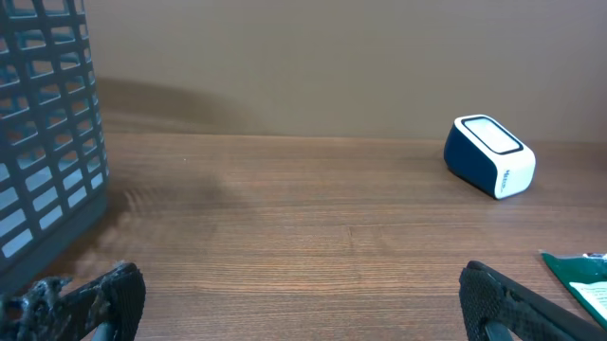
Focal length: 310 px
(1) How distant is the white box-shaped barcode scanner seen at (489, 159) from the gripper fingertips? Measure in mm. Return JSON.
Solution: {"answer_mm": 432}
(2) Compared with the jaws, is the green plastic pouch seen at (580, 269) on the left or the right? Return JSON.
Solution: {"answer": "right"}
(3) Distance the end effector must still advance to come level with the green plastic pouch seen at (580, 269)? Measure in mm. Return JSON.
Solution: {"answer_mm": 181}
